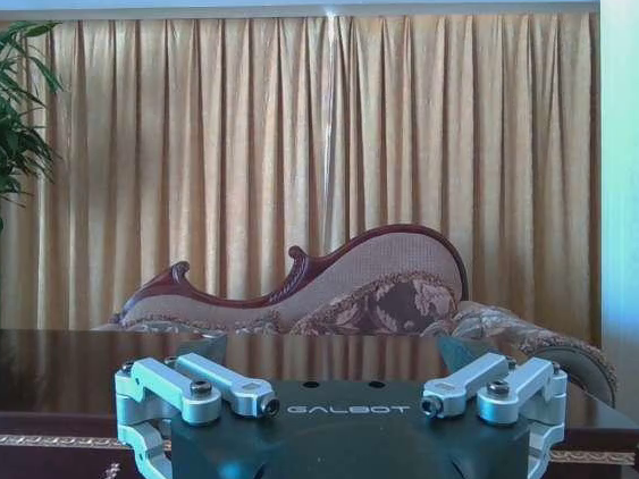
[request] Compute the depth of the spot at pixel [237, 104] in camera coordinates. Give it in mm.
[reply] 2654 mm
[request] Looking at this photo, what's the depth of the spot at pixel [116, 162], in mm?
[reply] 2681 mm
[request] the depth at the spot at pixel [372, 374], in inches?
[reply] 28.1 in
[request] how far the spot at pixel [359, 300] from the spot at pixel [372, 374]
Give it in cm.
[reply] 114.9 cm
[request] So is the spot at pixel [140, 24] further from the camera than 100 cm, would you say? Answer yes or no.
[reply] Yes
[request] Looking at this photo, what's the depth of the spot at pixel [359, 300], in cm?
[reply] 185.8 cm
